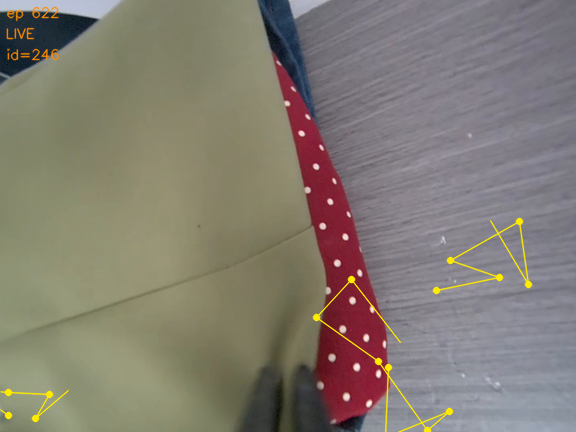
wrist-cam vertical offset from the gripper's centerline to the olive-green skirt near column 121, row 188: 5.1 cm up.
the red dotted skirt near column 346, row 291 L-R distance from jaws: 3.0 cm to the right.
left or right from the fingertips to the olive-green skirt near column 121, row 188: Left.
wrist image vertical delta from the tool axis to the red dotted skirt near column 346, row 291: 1.2 cm up.
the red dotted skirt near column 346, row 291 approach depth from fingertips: 3.4 cm.
